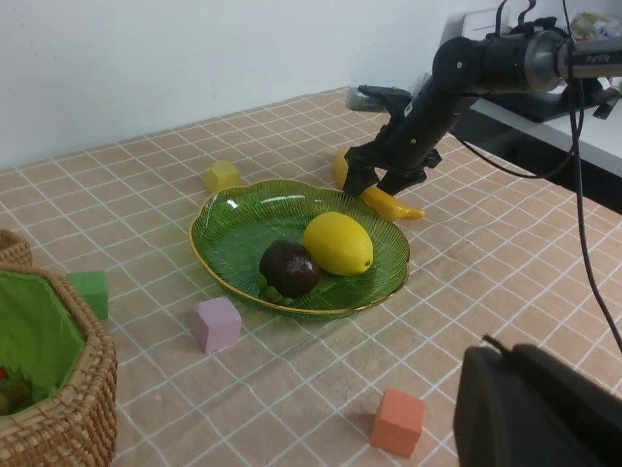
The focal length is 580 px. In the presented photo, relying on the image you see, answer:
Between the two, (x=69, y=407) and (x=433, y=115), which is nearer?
(x=69, y=407)

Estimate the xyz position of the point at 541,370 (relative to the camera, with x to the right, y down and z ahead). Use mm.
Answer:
(40, 24, 105)

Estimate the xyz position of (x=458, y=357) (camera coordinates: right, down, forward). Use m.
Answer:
(0.153, 0.129, 0.619)

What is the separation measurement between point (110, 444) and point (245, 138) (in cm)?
62.3

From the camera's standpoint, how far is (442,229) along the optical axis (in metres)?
0.829

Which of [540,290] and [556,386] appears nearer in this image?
[556,386]

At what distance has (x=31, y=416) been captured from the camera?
0.325m

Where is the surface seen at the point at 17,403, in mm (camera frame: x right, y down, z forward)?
(-222, 128, 432)

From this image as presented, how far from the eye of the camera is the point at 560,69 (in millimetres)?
525

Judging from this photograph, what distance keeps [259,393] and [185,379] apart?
0.069 metres

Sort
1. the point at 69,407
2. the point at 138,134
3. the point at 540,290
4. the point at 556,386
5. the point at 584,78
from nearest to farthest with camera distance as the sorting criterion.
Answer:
the point at 556,386
the point at 69,407
the point at 584,78
the point at 540,290
the point at 138,134

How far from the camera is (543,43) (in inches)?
21.06

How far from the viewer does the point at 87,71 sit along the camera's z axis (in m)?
0.774

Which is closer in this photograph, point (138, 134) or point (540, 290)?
point (540, 290)

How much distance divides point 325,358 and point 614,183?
0.929 metres

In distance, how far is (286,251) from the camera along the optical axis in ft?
1.966

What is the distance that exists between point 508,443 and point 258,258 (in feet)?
2.000

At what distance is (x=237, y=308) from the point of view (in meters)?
0.620

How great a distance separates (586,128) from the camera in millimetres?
1280

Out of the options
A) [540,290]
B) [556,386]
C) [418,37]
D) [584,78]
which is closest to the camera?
[556,386]

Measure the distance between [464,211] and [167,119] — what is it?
0.479 meters

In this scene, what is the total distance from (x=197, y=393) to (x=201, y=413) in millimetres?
23

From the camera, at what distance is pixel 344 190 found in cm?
75.1
